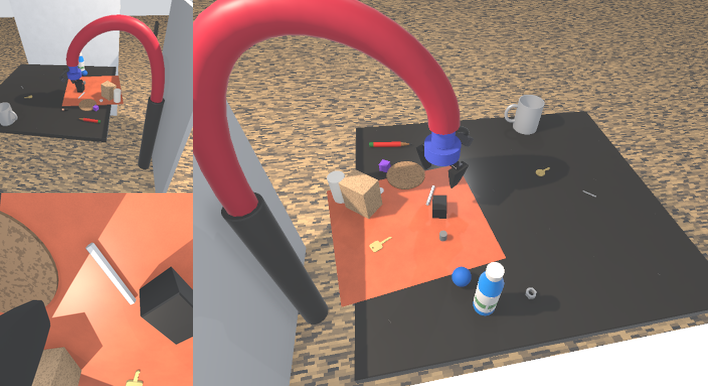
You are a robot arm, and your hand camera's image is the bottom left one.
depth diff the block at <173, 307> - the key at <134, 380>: -5.3 inches
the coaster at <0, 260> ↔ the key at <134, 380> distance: 8.8 inches
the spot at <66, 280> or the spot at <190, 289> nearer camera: The spot at <190, 289>
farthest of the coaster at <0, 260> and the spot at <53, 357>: The spot at <53, 357>
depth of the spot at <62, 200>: 5.1 inches
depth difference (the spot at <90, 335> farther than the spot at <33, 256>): 2.3 inches
